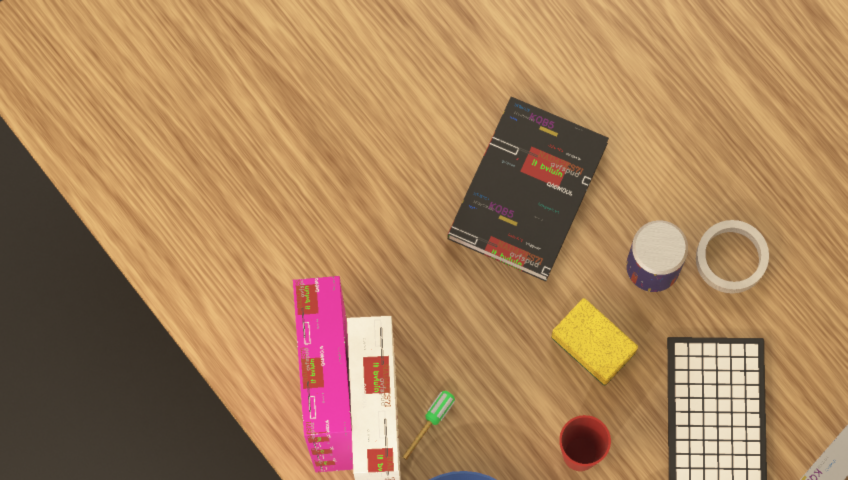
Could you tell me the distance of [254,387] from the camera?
10.595 feet

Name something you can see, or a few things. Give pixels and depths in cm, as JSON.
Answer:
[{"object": "can", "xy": [656, 256], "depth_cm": 315.9}, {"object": "sponge", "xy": [594, 341], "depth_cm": 320.3}]

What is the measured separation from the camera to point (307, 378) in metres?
2.932

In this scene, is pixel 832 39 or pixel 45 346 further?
pixel 45 346

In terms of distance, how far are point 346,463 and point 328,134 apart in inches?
18.62

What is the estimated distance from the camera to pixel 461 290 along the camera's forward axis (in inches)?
128.41

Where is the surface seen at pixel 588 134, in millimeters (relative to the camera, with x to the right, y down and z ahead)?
(226, -145, 3288)

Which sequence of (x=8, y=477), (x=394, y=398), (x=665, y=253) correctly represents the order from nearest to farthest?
(x=394, y=398)
(x=665, y=253)
(x=8, y=477)

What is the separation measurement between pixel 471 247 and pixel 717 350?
14.24 inches

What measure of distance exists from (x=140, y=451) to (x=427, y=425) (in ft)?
2.563

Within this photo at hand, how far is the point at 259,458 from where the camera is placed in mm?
3823

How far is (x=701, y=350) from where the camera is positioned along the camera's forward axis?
3.225 m

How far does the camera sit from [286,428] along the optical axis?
126.58 inches

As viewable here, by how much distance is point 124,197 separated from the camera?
3.296m

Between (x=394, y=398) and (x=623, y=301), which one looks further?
(x=623, y=301)

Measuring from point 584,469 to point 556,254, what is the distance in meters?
0.297

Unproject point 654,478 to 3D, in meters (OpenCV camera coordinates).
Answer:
(0.308, 0.319, 3.197)

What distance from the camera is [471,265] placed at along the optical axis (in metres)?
3.270
